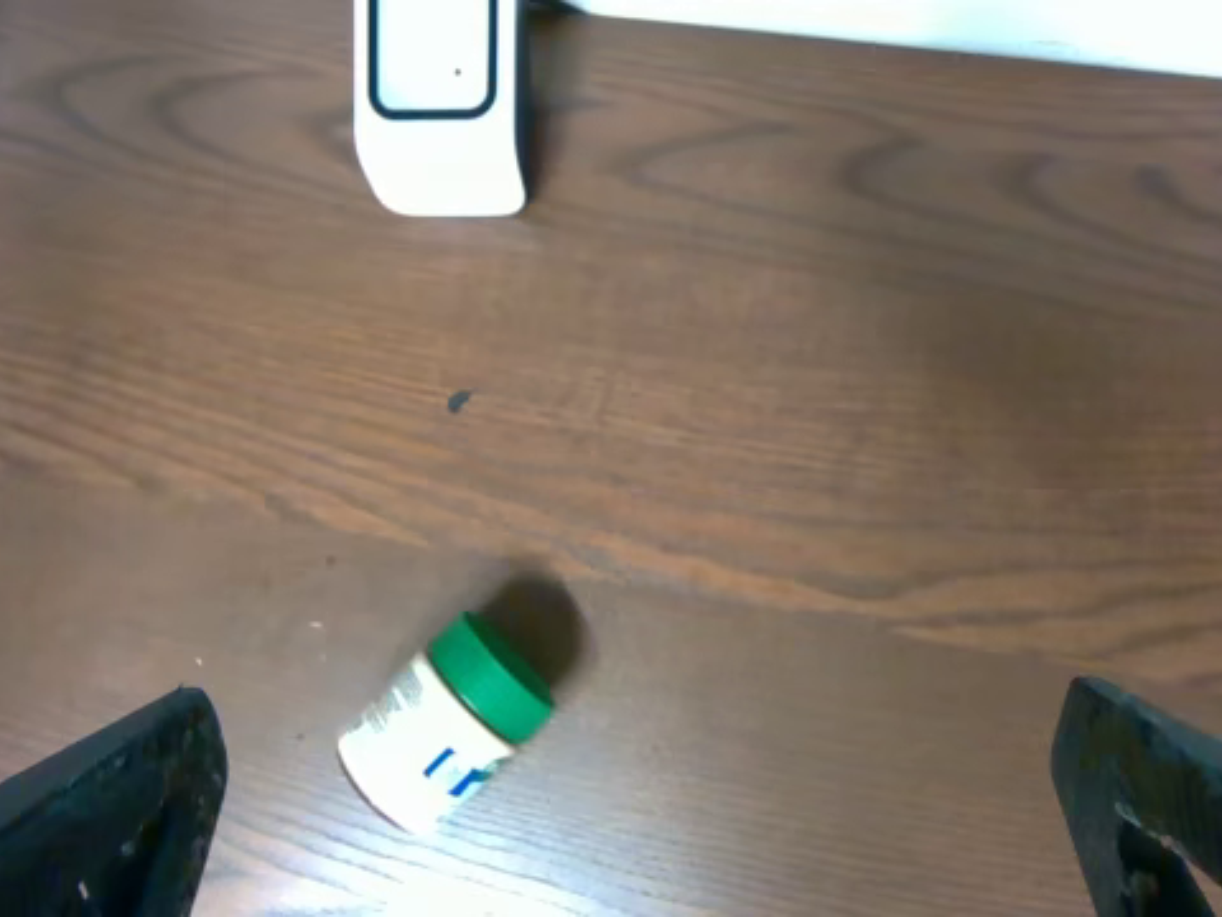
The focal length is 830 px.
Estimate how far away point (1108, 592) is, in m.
0.416
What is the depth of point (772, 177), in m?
0.488
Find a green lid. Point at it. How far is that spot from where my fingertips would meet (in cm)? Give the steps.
Where the fingertips would meet: pixel (621, 758), depth ~ 9.5 cm
Green lid: pixel (487, 673), depth ~ 37.6 cm
Forward = object depth - fingertip depth = 37.6 - 9.5 = 28.1 cm
Right of the fingertips ~ -6.2 cm
Down from the fingertips ~ 6.5 cm
Total distance = sqrt(forward**2 + right**2 + down**2) = sqrt(28.1**2 + (-6.2)**2 + 6.5**2) = 29.5 cm
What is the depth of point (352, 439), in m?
0.472
